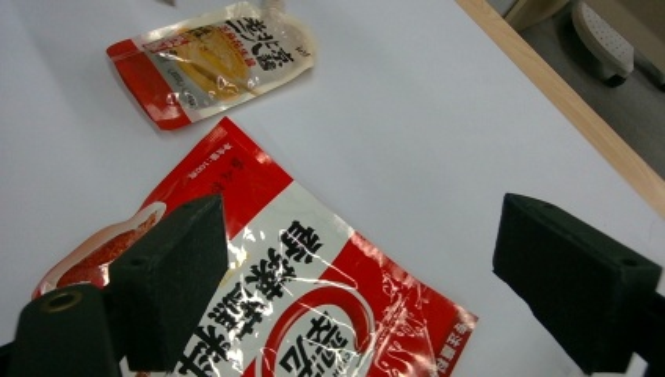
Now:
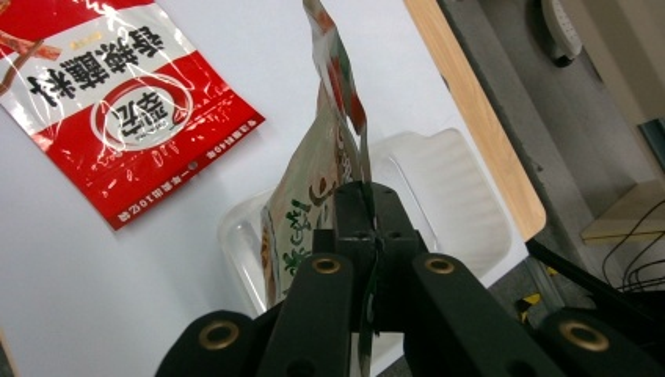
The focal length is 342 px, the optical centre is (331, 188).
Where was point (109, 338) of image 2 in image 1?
out of view
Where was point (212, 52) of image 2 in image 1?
[371, 227]
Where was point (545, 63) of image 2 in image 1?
[595, 86]
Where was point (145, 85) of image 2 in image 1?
[309, 309]
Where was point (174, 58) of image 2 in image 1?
[337, 254]
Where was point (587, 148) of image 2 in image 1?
out of view
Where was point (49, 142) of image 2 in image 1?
out of view
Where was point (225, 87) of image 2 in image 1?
[402, 274]
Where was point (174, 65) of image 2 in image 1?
[338, 263]
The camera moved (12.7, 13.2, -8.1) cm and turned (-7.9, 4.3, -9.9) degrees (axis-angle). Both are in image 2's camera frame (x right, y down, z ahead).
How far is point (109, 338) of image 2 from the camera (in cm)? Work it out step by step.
Same point in image 1: out of view, so can't triangulate
Depth by eye ≈ 25.2 cm
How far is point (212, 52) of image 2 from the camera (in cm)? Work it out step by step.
Same point in image 1: (371, 227)
Lens distortion: small
Corrected for the turn = (371, 227) rotated by (7.9, -4.3, 9.9) degrees = (342, 184)
Disparity in y = 184 - 52 = 132 px
Pixels from centre = 184 - 188 = -4 px
Depth = (focal length * move down - pixels from centre * move ahead) / disparity = (342 * 13.2 - (-4) * (-8.1)) / 132 = (4514.4 - 32.4) / 132 = 4482 / 132 = 34.0 cm
